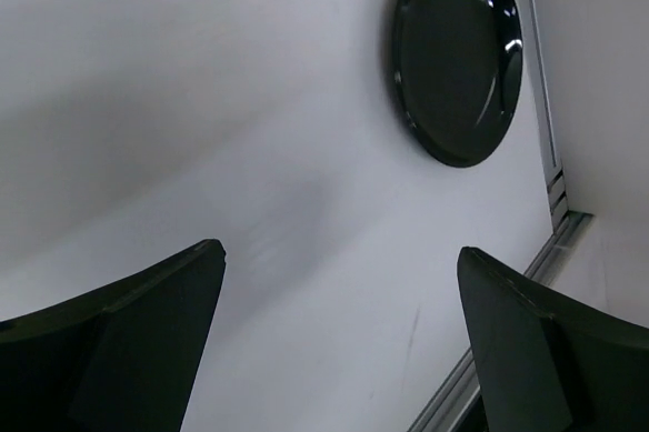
The gap between the jaw tips and the black plate at 458,52 is about 220mm.
